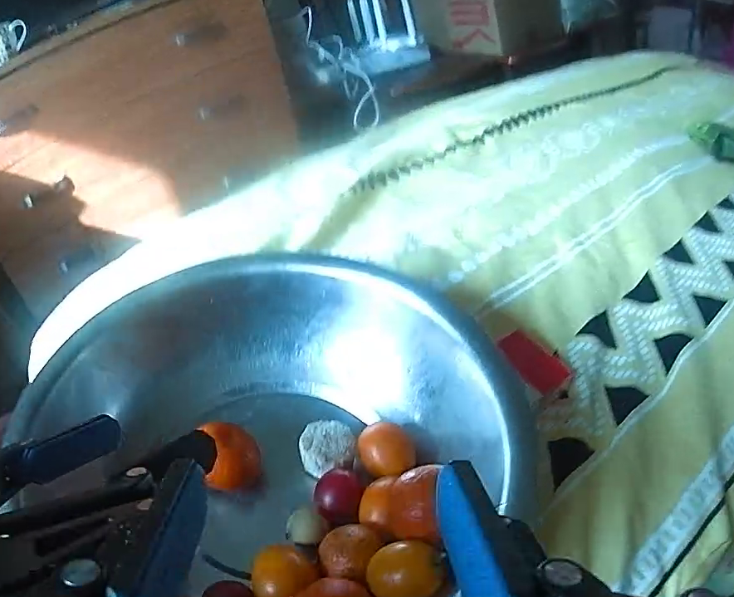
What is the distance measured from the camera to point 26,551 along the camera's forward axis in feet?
0.329

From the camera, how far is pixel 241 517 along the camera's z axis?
10.86 inches

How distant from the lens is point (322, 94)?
4.050ft

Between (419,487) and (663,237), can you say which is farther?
(663,237)

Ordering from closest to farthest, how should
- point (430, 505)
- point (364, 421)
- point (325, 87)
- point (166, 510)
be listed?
point (166, 510) → point (430, 505) → point (364, 421) → point (325, 87)

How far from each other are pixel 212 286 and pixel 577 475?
0.863ft

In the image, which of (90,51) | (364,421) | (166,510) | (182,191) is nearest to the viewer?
(166,510)

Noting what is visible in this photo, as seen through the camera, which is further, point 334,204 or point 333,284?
point 334,204

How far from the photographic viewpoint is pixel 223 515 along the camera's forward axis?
277 mm

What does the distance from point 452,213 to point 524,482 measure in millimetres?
336

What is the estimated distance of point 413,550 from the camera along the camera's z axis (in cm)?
20.9

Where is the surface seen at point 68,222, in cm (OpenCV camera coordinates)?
(-63.4, -17.8, 95.9)

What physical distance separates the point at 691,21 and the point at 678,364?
4.610 m

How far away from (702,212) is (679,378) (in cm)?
24.5

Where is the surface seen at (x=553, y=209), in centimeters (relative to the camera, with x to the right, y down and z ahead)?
(19.0, -9.3, 49.2)

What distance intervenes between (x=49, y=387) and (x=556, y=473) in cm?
30.6

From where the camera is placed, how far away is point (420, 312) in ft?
1.029

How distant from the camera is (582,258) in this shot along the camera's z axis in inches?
16.94

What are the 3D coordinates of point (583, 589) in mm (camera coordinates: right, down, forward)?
(37, 46, 68)

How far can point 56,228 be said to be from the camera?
948 mm

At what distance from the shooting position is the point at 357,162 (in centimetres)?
61.7

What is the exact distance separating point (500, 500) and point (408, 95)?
3.986 feet

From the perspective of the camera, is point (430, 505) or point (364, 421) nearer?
point (430, 505)
